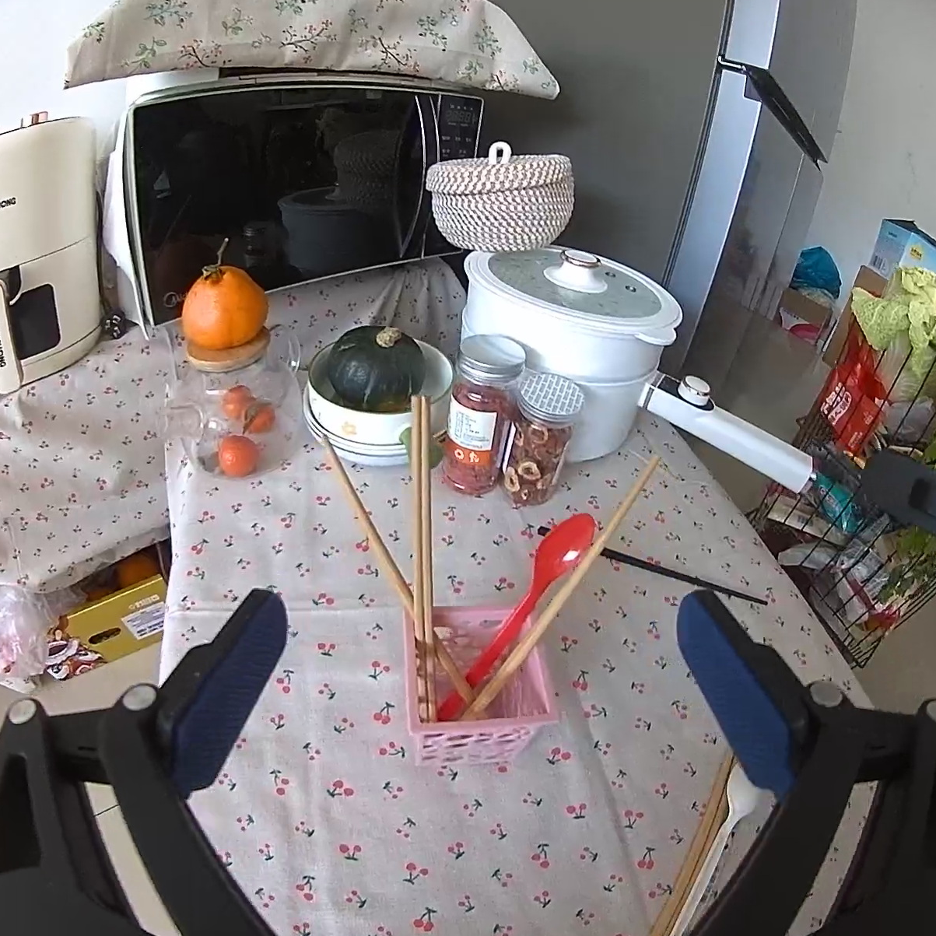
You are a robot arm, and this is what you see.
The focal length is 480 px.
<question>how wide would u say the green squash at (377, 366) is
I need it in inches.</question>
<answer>3.8 inches</answer>
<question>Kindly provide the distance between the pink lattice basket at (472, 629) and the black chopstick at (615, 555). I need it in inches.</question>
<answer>8.0 inches</answer>
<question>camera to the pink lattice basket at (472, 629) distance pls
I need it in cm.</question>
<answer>27.5 centimeters</answer>
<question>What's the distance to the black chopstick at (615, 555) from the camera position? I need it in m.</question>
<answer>0.430 meters</answer>
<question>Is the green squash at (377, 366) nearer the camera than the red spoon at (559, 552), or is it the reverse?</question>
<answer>the red spoon</answer>
